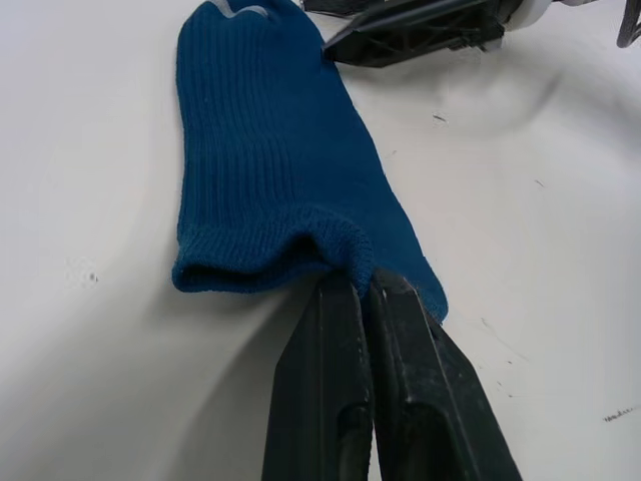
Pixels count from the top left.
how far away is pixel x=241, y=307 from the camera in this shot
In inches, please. Approximately 4.5 in
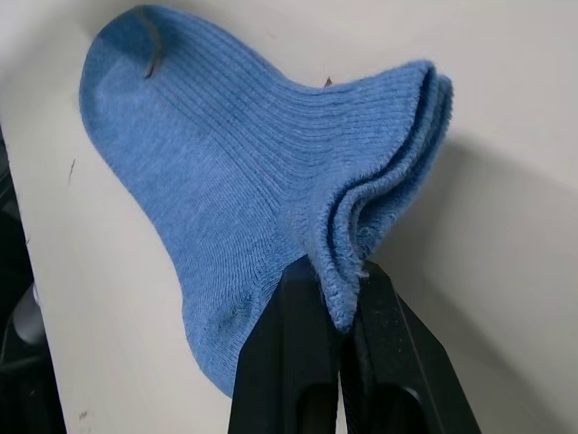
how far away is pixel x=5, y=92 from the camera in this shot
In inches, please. Approximately 12.0 in
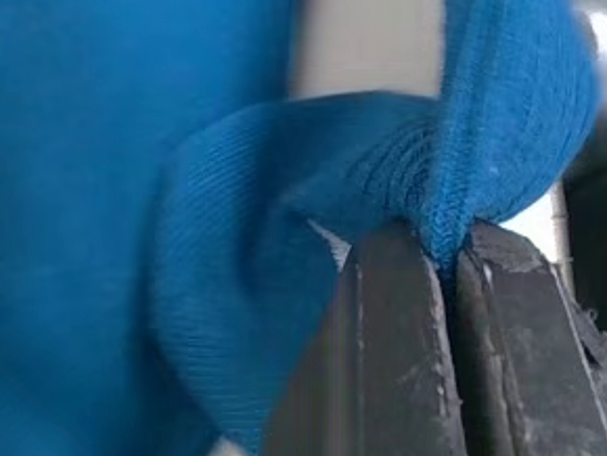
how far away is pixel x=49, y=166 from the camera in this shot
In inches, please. Approximately 5.2 in
